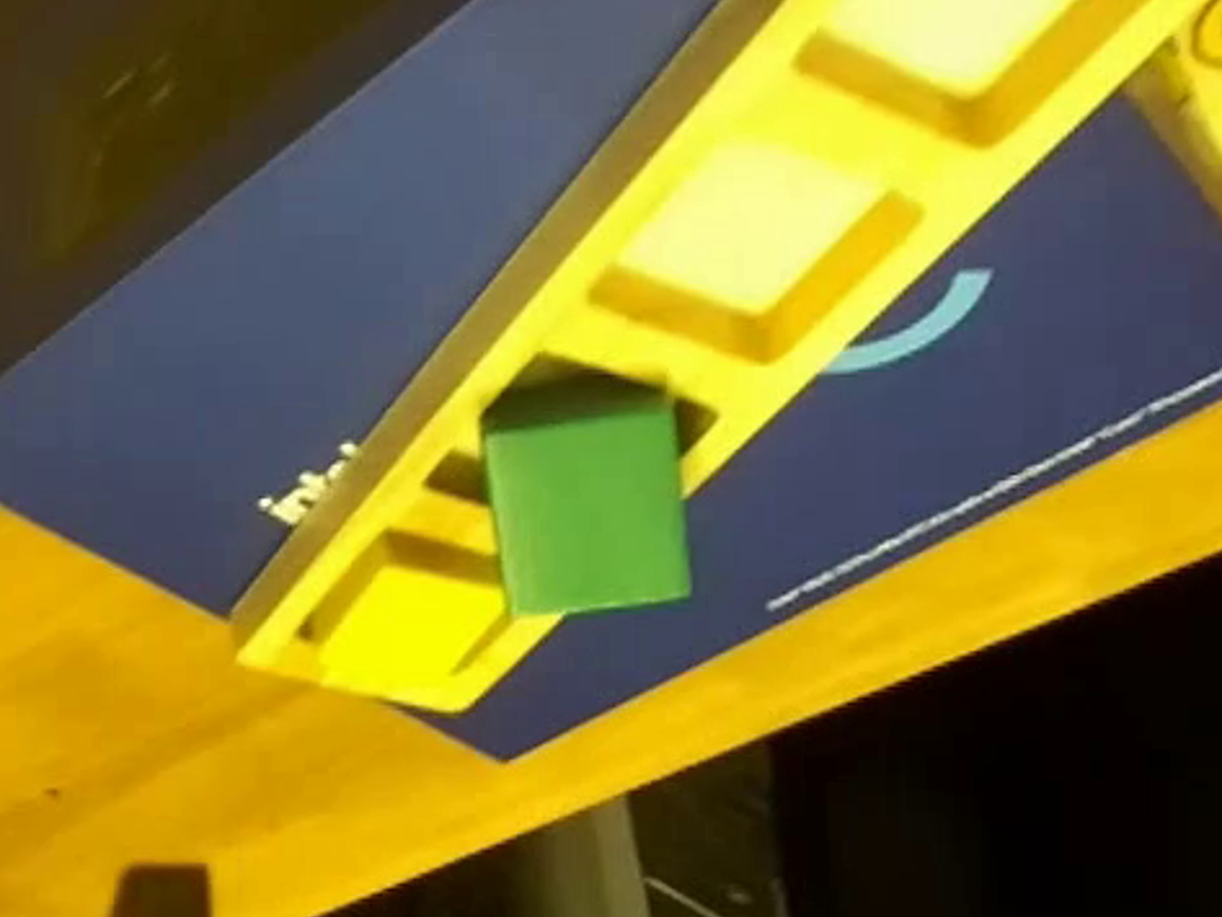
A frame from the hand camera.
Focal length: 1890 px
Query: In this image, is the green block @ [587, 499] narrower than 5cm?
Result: Yes.
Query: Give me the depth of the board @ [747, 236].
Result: Approximately 29.6cm.
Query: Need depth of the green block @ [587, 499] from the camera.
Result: Approximately 31.6cm.
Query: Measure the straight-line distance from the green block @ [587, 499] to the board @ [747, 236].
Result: Approximately 4.9cm.
